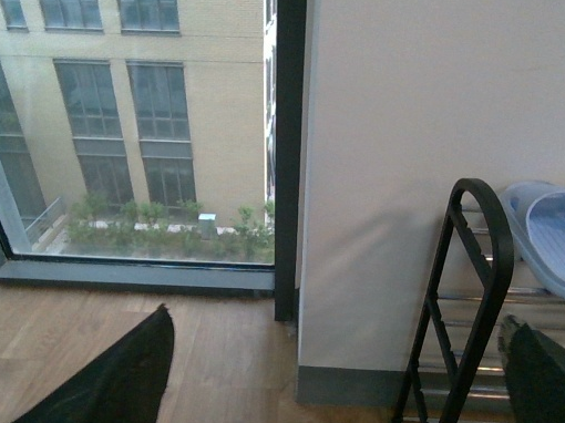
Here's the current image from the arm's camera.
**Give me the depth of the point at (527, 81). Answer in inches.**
Approximately 20.5 inches.

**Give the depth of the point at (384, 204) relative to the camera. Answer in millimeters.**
Approximately 619 millimeters.

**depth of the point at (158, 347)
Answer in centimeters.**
Approximately 8.9 centimeters.

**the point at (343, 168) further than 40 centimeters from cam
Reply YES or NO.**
YES.

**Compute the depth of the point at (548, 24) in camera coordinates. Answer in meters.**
Approximately 0.489 meters.

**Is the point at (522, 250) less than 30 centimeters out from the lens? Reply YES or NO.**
NO.

